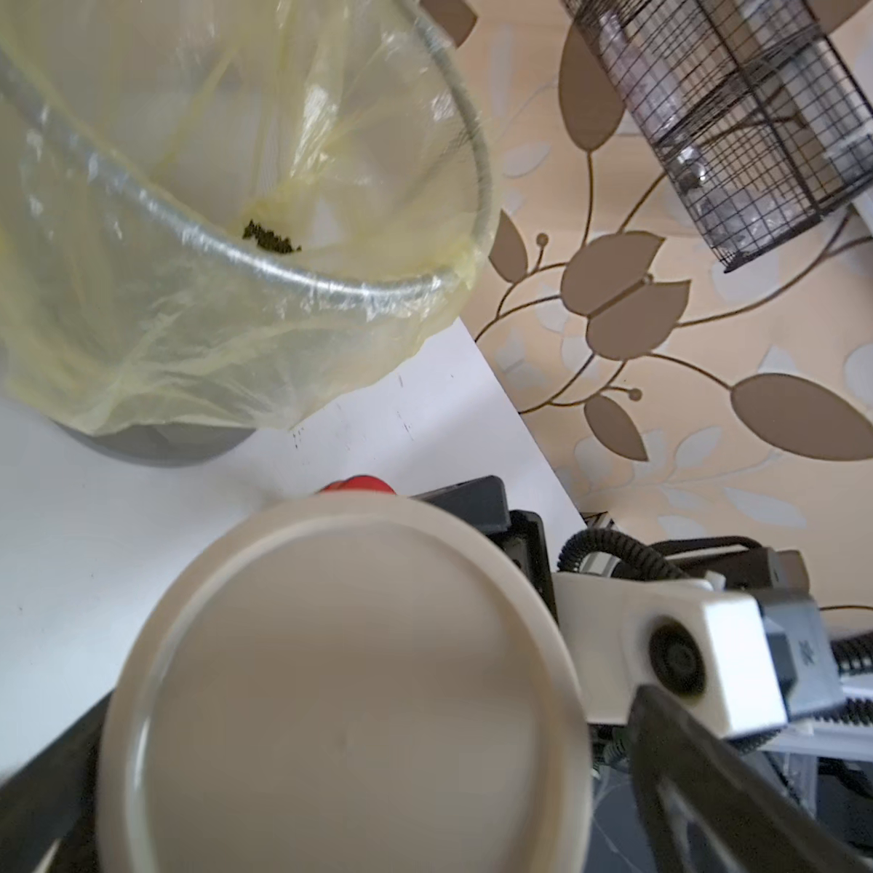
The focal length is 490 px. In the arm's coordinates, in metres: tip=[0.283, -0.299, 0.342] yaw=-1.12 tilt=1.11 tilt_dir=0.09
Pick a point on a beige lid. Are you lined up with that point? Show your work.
Beige lid: pixel (340, 695)
Where the gripper would land, going straight down: (113, 733)
Gap right in the picture ≈ -0.017 m, after correcting for the viewing angle (in raw pixels, the point is right of the landing spot)
Gap up in the picture ≈ 0.002 m
Picture right, in the arm's axes = (cos(yaw), sin(yaw)) = (cos(-1.12), sin(-1.12)) = (0.436, -0.900)
Picture up, in the arm's axes = (-sin(yaw), cos(yaw)) = (0.900, 0.436)
Move = gap right · picture right + gap up · picture up = -0.017 · (0.436, -0.900) + 0.002 · (0.900, 0.436) = (-0.006, 0.016) m
Goal = tip + move = (0.283, -0.299) + (-0.006, 0.016) = (0.277, -0.283) m
Distance to move = √((-0.006)² + 0.016²) = 0.017 m
Lined up (within 0.02 m)? 0.017 < 0.02, so yes
